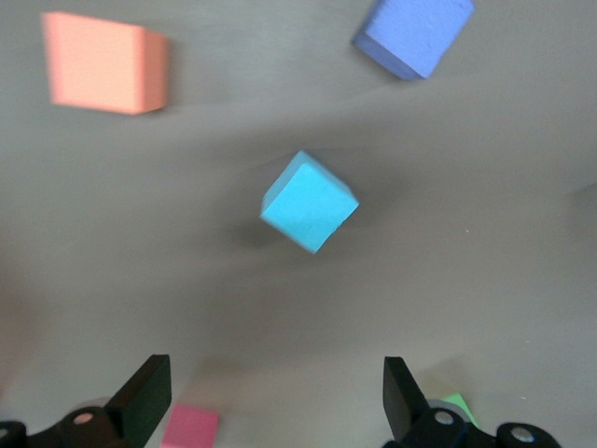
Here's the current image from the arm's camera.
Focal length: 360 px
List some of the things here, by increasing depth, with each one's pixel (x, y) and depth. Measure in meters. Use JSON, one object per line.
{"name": "orange block", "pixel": [92, 63], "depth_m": 0.256}
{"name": "light blue cube", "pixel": [409, 38], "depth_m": 0.264}
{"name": "light blue cube", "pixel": [307, 203], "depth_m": 0.307}
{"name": "pink block", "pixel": [187, 427], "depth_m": 0.442}
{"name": "green block", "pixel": [456, 399], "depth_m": 0.474}

